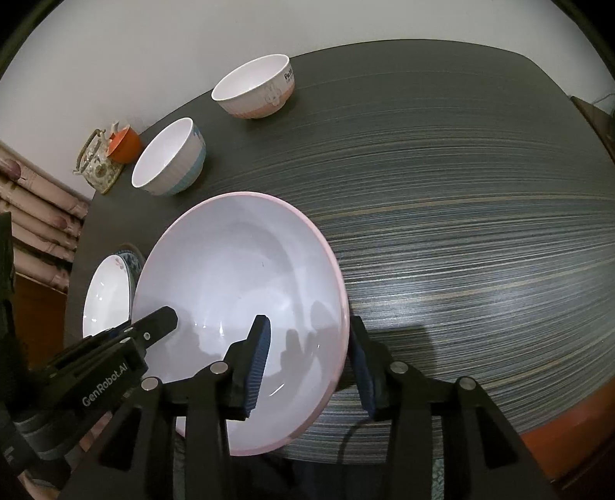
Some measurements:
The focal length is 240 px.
[request] How far does pixel x=480, y=102 lie from the point of view of this shot, in metres? Tell me briefly.
[reply] Its depth is about 0.198 m.
[request] Is pixel x=456, y=352 further away from the camera than pixel x=429, y=399?
[reply] yes
[request] Is pixel x=341, y=165 nearer the camera than pixel x=243, y=281, or is it the reverse? Tell me briefly.
[reply] Pixel x=243, y=281, by the look of it.
[request] So is pixel x=288, y=142 further from the camera than 0.4 m, would you say?
[reply] no
[request] So how far is pixel x=288, y=142 from pixel x=429, y=399, in metres? Tell me briefly.
[reply] It comes to 0.264 m.
